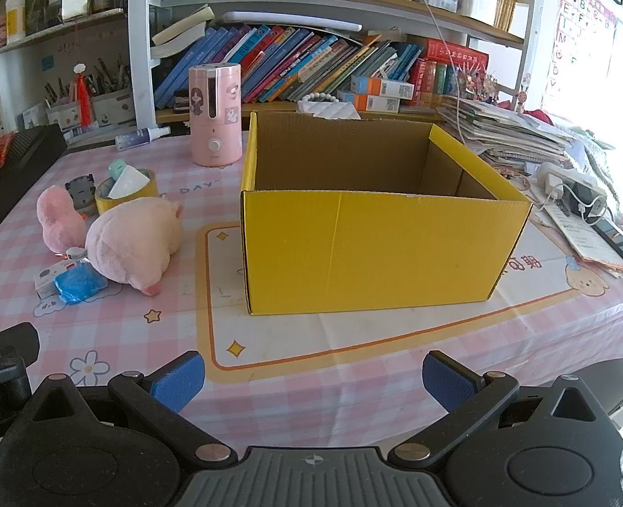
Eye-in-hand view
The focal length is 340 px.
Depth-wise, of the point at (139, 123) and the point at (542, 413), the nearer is the point at (542, 413).
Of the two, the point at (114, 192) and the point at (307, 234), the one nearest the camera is the point at (307, 234).
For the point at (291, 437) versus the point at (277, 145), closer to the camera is the point at (291, 437).
